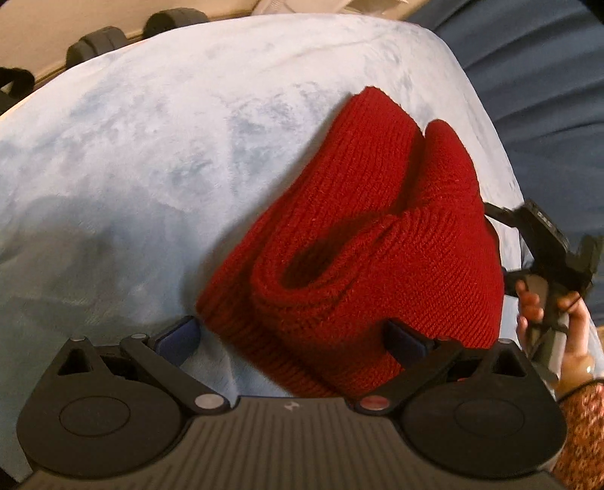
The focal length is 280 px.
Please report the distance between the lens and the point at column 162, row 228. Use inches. about 5.4 in
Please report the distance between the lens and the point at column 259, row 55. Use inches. about 8.2 in
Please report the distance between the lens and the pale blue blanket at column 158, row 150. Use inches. about 5.7 in
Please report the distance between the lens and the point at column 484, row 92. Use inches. about 34.4 in
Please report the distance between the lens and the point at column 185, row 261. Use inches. about 5.6 in
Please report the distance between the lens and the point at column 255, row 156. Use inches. about 7.2 in
